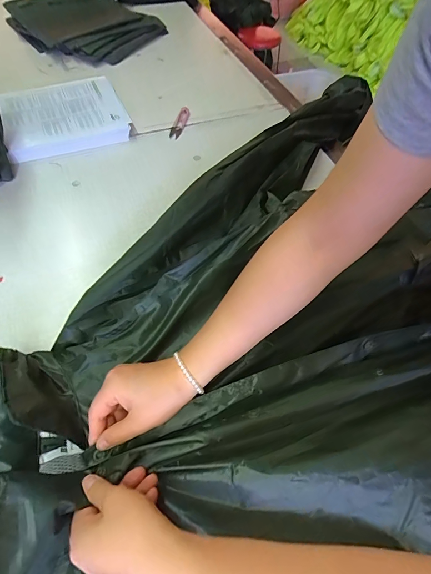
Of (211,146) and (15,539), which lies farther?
(211,146)

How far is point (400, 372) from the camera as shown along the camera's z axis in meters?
0.362

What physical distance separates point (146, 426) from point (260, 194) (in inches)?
14.02

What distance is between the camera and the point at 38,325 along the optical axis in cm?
41.9

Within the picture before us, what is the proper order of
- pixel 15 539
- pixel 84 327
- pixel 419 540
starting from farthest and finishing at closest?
pixel 84 327 > pixel 419 540 > pixel 15 539

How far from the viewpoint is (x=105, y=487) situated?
0.929ft

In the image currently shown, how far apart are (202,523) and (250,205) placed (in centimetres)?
39.1

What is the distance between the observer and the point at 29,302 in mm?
436

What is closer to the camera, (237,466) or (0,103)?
(237,466)

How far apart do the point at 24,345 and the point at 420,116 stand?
0.458 m

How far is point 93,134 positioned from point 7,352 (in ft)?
1.446

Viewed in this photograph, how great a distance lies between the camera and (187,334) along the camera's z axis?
391 millimetres

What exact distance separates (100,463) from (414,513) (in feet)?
0.986

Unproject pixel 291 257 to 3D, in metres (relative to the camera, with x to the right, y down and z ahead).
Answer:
(0.076, -0.029, 0.326)

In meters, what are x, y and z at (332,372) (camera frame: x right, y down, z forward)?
(0.135, 0.099, 0.373)

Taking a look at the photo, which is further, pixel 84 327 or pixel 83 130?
pixel 83 130

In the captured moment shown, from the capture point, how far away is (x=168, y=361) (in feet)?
1.096

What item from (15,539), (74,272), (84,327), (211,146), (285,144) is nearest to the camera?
(15,539)

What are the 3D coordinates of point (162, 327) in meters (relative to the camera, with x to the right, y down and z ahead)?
(-0.063, 0.049, 0.385)

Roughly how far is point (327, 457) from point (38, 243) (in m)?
0.477

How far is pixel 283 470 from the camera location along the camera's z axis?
311 mm

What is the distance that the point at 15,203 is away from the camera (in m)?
0.531

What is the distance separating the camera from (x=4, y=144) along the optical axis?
566mm
